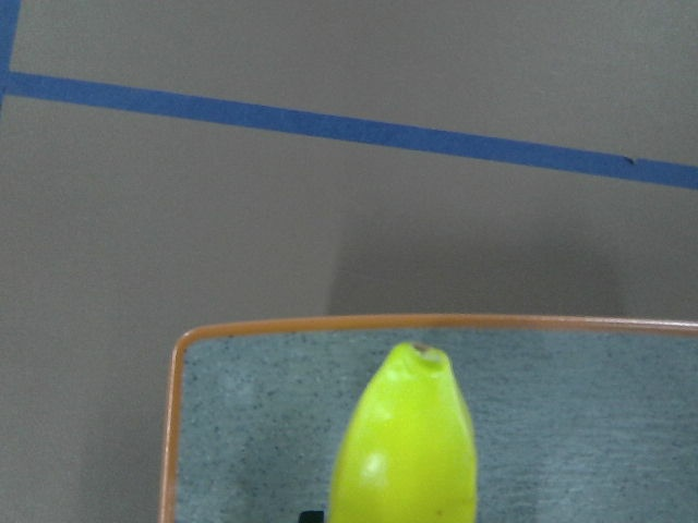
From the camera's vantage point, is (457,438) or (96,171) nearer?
(457,438)

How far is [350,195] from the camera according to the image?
21.5cm

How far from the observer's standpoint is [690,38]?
0.22 m

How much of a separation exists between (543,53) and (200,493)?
21.7 cm

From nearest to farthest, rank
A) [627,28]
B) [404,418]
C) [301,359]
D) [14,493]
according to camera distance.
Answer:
[404,418] → [301,359] → [14,493] → [627,28]

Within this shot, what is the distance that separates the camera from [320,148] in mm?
215

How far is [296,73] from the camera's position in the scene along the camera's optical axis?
0.22m

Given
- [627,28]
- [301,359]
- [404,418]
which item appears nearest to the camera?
[404,418]

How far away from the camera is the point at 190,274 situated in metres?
0.21

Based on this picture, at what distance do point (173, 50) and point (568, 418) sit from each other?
20.9 cm

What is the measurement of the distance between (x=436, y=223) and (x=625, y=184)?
85 millimetres

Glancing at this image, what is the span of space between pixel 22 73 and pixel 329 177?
0.14 meters

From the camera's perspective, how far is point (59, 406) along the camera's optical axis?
20.6cm

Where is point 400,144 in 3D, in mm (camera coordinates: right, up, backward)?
(22, 51, -216)

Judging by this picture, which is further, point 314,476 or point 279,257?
point 279,257

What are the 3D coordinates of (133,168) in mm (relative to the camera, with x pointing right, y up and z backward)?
(-90, 40, -212)

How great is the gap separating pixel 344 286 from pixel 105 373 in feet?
0.34

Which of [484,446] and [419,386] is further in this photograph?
[484,446]

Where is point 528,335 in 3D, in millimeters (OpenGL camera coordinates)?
(55, -22, -155)

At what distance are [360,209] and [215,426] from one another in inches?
4.18

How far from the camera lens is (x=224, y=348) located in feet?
0.48

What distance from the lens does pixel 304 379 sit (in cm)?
15.3

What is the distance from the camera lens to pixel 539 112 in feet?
0.72
